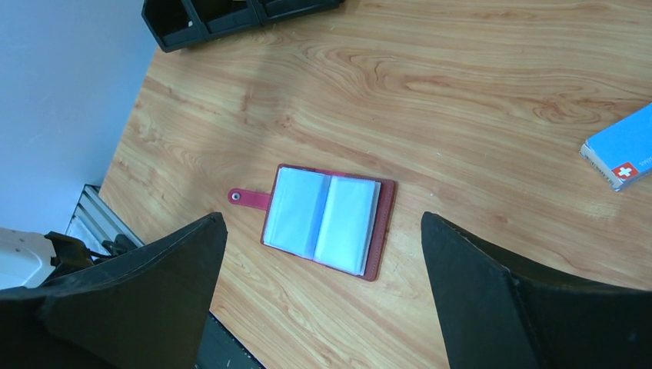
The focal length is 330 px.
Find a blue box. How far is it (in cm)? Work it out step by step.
Pixel: (617, 150)
Opposite edges: (614, 125), (642, 176)
Apparent span = sqrt((642 - 614)^2 + (176 - 125)^2) = 58 px
Actual span ≈ 3.8 cm
Distance = focal length * actual span / apparent span = 330 * 3.8 / 58 = 21.6 cm
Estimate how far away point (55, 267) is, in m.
0.403
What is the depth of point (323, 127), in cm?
40.0
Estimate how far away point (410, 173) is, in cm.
33.0
